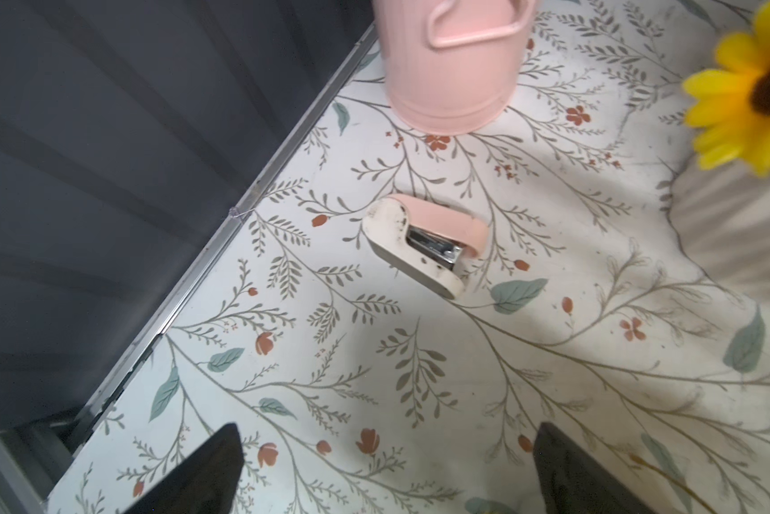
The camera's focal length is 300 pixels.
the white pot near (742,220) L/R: Right.
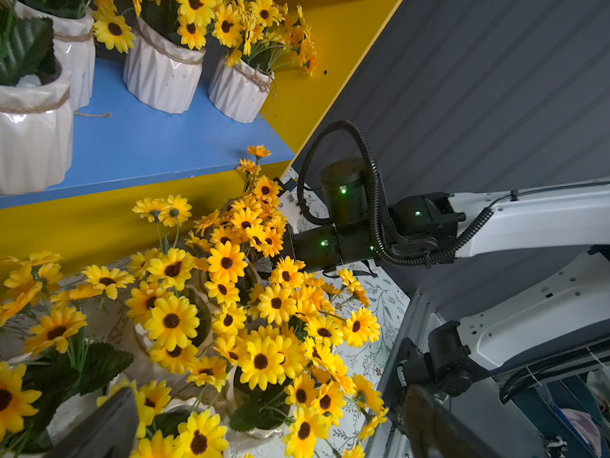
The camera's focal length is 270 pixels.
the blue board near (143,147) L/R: Left.
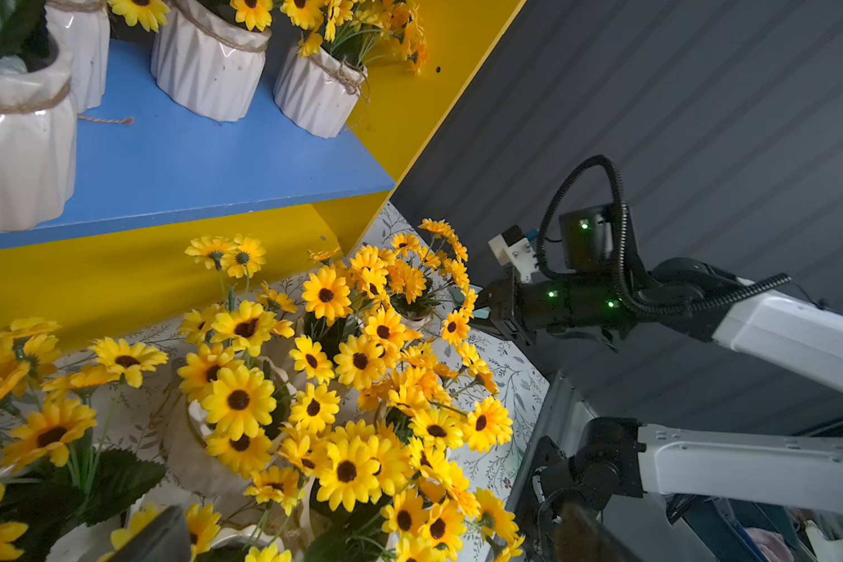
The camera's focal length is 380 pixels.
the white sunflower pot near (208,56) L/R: Left.
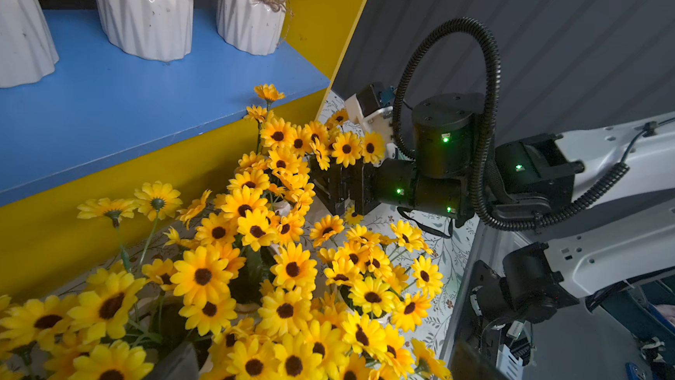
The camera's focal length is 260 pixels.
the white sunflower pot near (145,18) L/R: Left.
